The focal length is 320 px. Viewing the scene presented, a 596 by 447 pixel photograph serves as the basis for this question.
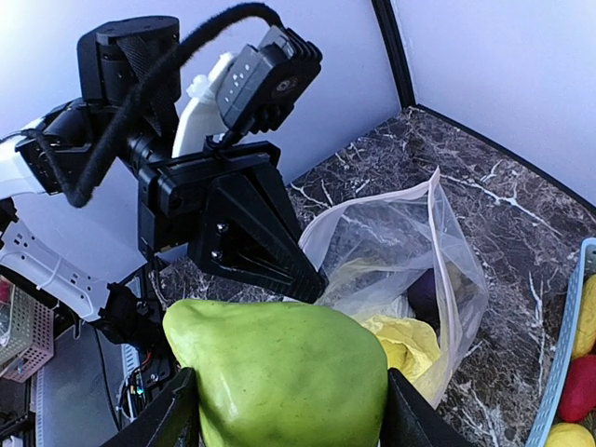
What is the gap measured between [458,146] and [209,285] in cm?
54.9

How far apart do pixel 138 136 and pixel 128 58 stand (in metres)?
0.056

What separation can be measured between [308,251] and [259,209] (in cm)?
3.3

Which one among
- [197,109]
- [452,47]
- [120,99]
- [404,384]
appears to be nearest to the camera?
[404,384]

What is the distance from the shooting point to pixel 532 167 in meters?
0.454

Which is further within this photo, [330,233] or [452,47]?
[452,47]

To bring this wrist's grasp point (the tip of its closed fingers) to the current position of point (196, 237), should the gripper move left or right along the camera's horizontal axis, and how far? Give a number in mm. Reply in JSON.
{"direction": "left", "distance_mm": 54}

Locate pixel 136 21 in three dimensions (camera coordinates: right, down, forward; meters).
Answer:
(-0.107, -0.141, 0.175)

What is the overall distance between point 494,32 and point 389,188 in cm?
33.9

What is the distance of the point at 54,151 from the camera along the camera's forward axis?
0.193 metres

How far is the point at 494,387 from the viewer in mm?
290

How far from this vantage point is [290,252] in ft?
0.525

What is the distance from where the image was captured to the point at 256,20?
504mm

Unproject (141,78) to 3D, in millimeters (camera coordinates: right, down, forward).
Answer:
(-93, -91, 171)

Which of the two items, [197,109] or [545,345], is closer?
[197,109]

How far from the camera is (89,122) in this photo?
199 millimetres

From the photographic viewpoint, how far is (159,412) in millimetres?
66

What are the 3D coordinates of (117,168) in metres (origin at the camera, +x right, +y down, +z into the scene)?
(-0.343, -0.112, 0.569)

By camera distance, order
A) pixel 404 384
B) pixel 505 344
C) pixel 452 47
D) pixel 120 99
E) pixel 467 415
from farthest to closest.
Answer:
1. pixel 452 47
2. pixel 505 344
3. pixel 467 415
4. pixel 120 99
5. pixel 404 384

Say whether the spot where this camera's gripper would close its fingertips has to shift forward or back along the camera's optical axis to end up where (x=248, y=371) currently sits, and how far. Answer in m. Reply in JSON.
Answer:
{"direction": "back", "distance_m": 0.019}

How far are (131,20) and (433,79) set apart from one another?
2.044 feet

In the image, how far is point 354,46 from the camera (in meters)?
0.604

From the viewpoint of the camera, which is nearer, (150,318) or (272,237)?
(272,237)

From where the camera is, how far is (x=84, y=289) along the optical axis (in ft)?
1.326

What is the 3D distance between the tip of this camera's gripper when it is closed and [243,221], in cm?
9.0

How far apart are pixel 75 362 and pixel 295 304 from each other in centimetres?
76.1

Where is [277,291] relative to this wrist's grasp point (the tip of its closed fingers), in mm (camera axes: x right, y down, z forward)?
(-7, -14, 81)
